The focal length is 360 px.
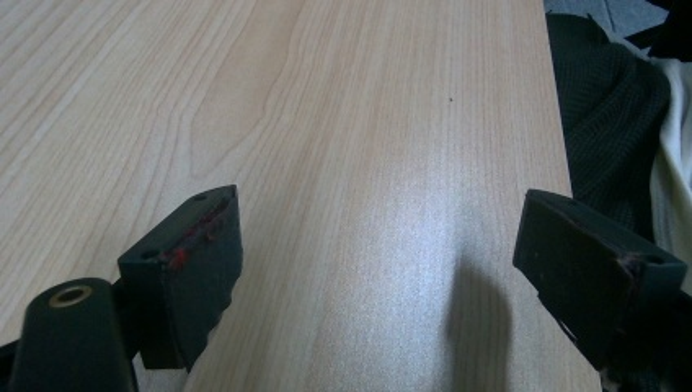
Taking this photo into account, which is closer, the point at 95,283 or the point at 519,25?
the point at 95,283

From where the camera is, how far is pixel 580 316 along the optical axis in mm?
72

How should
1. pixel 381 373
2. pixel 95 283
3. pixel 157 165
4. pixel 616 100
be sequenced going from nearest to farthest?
pixel 95 283 < pixel 381 373 < pixel 157 165 < pixel 616 100

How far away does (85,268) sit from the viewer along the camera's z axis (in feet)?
0.314

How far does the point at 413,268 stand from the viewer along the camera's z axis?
10.7cm

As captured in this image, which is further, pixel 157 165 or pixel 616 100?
pixel 616 100

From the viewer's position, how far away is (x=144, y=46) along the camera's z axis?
139mm

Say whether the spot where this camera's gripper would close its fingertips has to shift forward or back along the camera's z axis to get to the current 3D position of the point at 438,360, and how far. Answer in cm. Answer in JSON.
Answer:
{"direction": "back", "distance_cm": 1.9}

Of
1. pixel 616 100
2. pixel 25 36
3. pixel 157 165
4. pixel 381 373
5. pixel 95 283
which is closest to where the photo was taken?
pixel 95 283

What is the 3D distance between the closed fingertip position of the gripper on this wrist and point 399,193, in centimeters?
1.3

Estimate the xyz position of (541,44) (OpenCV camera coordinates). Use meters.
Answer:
(0.093, -0.072, 0.168)

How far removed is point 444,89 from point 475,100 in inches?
0.53

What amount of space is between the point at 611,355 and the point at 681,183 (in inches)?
4.41

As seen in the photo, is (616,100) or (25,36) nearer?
(25,36)

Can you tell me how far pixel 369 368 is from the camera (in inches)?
3.63

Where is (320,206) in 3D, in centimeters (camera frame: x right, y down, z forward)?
(-0.8, 0.3, 11.3)

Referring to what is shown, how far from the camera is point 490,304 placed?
4.09 inches

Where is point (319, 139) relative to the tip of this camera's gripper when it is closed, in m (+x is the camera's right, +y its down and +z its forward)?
(-0.019, -0.028, 0.013)

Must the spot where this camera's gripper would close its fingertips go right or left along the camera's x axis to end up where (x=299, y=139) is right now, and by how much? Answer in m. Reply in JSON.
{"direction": "left", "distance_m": 0.026}

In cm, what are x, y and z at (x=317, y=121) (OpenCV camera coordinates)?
(-1.1, -2.7, 13.0)

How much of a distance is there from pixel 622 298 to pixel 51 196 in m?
0.144

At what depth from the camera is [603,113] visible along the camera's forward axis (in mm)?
169

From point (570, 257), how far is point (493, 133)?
2.91 inches

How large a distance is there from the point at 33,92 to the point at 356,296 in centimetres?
13.1

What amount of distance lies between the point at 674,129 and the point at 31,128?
25.3 centimetres

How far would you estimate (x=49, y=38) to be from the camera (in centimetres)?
13.5

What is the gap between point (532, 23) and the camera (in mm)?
176
